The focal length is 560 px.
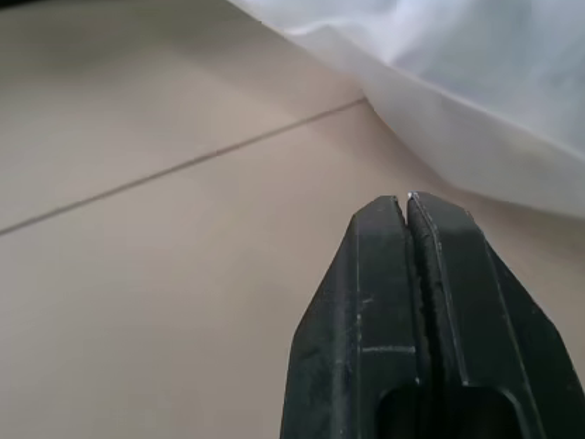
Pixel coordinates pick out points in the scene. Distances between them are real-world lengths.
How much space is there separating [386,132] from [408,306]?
22.0cm

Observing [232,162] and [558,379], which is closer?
[558,379]

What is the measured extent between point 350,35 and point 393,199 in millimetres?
139

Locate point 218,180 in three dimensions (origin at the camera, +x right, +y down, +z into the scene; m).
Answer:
(-0.030, -0.016, 0.236)

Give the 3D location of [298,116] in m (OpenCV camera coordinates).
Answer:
(0.003, -0.051, 0.273)

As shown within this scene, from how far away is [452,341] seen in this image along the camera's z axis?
2.38 inches

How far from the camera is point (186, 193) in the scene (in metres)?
0.228

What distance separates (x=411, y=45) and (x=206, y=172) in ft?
0.324

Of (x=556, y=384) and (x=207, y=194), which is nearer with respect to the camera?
(x=556, y=384)

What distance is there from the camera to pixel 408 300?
0.214 feet

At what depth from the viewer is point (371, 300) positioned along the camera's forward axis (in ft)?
0.214

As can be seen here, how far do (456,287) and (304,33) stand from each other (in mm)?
172

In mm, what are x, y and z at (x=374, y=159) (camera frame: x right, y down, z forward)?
(39, -29, 261)

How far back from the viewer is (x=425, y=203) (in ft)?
0.269

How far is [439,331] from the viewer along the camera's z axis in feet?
0.204

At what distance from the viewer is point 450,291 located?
0.065 metres

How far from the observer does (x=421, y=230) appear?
77 millimetres

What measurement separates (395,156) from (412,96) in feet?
0.174

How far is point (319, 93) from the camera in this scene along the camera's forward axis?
0.943 ft
